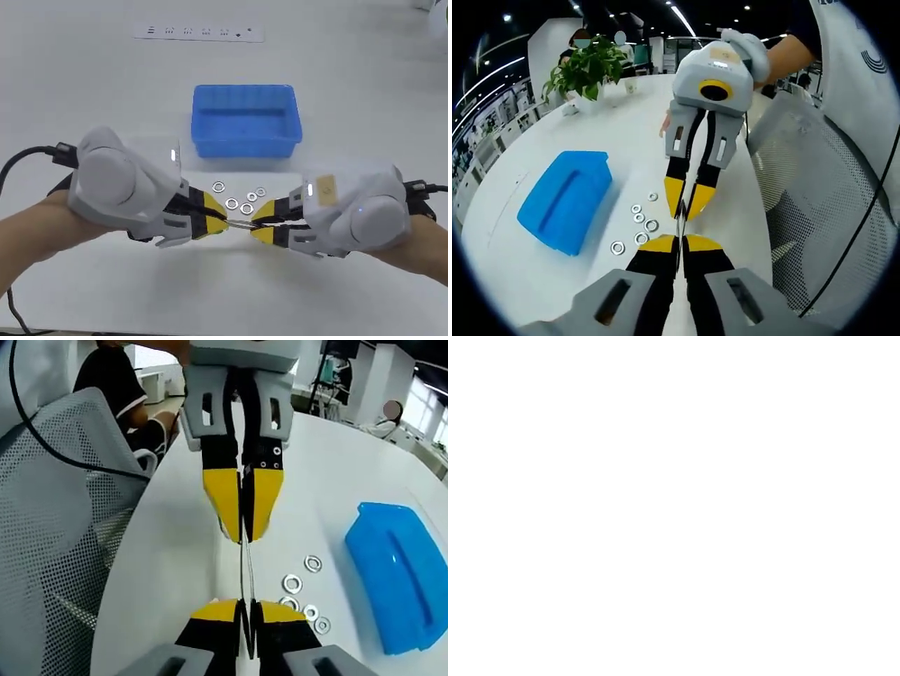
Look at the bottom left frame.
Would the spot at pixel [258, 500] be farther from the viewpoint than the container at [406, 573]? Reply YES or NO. NO
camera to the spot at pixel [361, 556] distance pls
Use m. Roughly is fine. 0.16 metres
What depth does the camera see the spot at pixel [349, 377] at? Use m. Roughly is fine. 1.72 metres
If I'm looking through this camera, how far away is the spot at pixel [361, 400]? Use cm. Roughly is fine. 288 centimetres
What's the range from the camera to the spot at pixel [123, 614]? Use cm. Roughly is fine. 12 centimetres
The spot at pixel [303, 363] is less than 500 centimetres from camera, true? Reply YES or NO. YES
